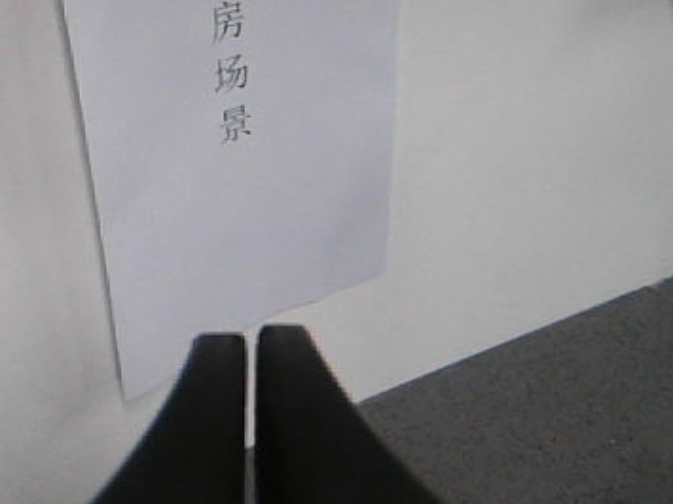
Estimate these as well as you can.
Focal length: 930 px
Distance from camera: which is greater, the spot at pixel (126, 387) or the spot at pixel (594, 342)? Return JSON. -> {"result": "spot at pixel (594, 342)"}
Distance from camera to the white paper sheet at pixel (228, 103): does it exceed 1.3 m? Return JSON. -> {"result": false}
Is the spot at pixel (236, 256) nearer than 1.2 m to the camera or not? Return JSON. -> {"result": true}
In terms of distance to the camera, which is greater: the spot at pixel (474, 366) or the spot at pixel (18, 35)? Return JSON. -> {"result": "spot at pixel (474, 366)"}
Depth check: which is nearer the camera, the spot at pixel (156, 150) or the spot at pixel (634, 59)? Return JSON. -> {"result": "spot at pixel (156, 150)"}
